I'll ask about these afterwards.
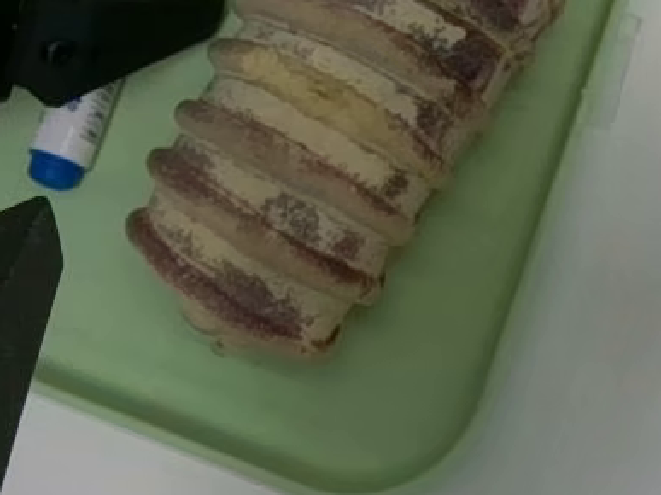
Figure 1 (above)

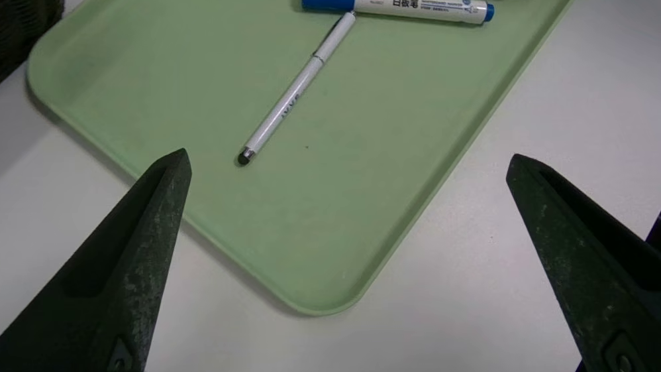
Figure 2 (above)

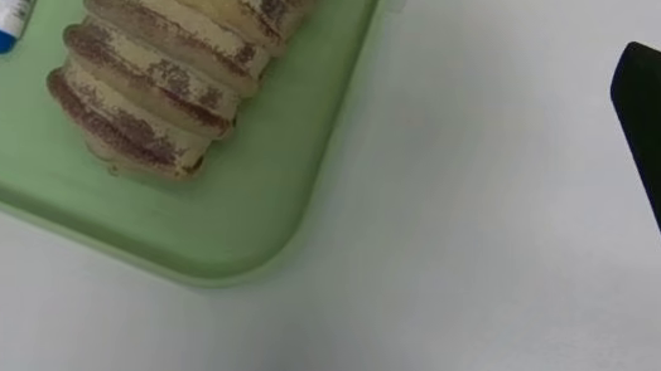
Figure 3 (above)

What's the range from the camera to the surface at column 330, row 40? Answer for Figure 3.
Relative to the camera, the surface at column 330, row 40 sits at a depth of 28.1 centimetres.
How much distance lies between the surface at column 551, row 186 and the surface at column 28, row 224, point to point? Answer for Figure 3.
distance from the surface at column 551, row 186 to the surface at column 28, row 224 is roughly 17.9 centimetres
